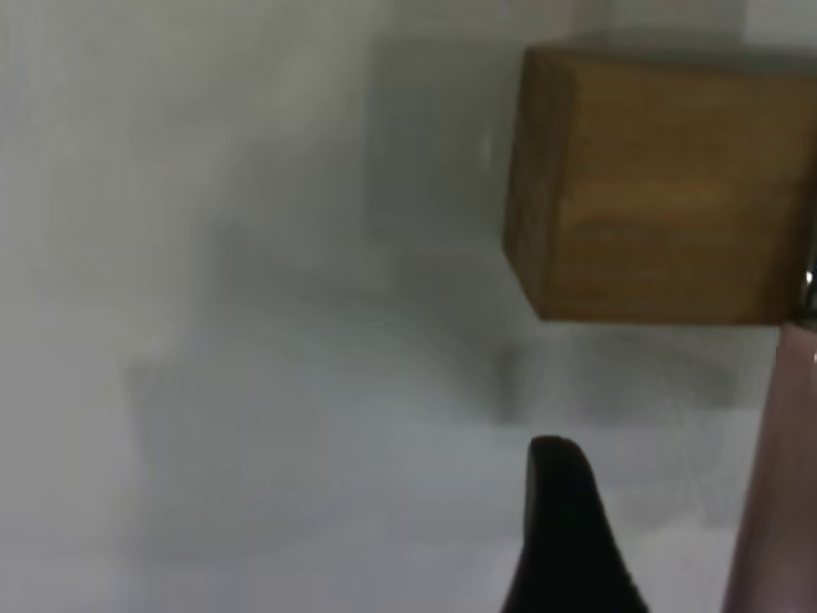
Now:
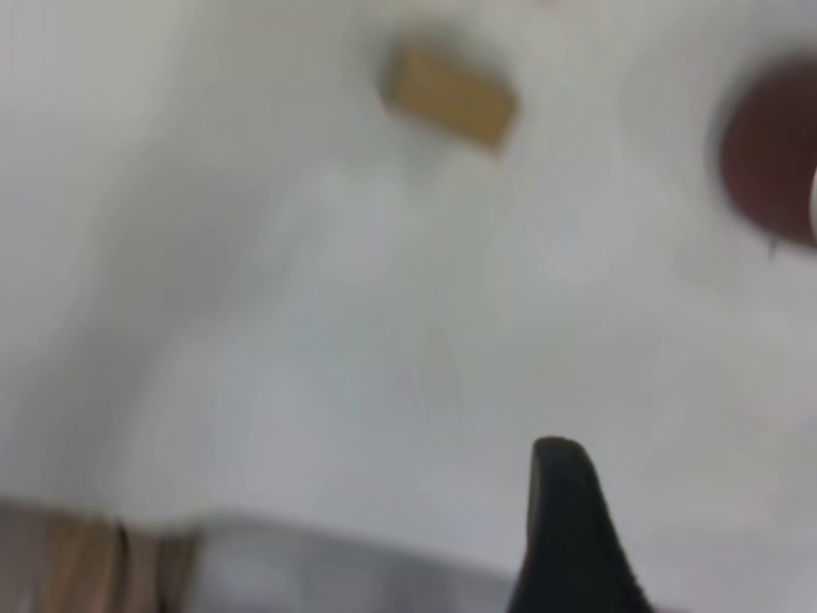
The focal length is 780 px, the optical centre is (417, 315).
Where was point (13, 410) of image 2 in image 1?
out of view
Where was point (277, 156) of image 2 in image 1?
[264, 423]
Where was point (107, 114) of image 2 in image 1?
out of view
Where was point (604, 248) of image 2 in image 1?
out of view
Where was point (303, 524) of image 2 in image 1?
out of view
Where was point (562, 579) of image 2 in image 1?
on the gripper
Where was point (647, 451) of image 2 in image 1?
out of view
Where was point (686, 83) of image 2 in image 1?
out of view
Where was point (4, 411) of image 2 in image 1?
out of view
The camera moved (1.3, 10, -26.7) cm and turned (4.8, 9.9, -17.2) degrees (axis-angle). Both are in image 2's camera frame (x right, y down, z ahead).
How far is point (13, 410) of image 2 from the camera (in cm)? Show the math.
Same point in image 1: out of view, so can't triangulate
Depth by eye ≈ 43.5 cm
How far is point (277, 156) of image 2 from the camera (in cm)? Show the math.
Same point in image 1: (264, 423)
Lens distortion: small
Without the rotation = (264, 423) rotated by (-4.8, -9.9, 17.2) degrees = (79, 423)
Parallax in y = 423 − 156 = 267 px
Pixels from centre = 423 − 315 = 108 px
Depth = (focal length × move down − pixels from centre × move ahead) ÷ parallax = (780 × 10 − 108 × (-26.7)) ÷ 267 = (7800 − (-2883.6)) ÷ 267 = 10683.6 ÷ 267 = 40.0 cm
